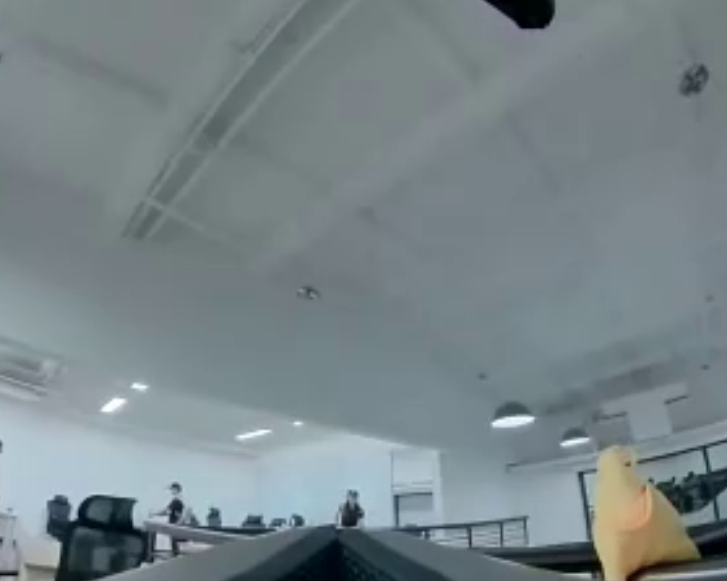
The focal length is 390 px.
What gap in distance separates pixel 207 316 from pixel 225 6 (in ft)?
8.52

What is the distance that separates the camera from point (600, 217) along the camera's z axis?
3572 millimetres

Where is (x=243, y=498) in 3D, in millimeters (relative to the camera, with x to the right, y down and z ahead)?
(-1922, 3357, 5623)

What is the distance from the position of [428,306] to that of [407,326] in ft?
2.00

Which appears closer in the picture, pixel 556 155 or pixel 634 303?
pixel 556 155

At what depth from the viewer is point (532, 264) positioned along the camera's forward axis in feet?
13.81

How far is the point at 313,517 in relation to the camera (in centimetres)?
521.1

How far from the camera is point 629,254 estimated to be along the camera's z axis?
3986 millimetres

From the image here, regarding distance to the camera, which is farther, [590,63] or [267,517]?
[267,517]

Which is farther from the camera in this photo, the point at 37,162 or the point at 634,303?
the point at 634,303

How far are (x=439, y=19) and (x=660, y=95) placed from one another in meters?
1.77

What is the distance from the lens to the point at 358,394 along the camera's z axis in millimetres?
4606

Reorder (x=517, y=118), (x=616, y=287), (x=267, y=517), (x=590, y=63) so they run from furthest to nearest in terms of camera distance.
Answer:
(x=267, y=517), (x=616, y=287), (x=517, y=118), (x=590, y=63)

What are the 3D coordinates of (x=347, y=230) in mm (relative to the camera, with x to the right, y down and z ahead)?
(-145, -569, 3704)

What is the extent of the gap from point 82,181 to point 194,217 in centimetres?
100.3

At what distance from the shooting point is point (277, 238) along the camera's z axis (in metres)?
3.64

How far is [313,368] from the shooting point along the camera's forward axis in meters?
4.27

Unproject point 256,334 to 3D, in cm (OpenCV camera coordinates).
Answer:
(-108.7, 44.4, 388.3)

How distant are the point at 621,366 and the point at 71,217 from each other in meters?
8.06

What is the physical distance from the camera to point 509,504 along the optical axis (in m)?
5.80

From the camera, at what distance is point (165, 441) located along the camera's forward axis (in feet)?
18.98

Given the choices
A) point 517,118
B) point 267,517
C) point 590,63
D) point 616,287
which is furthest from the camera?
point 267,517

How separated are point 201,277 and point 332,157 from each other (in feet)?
5.70
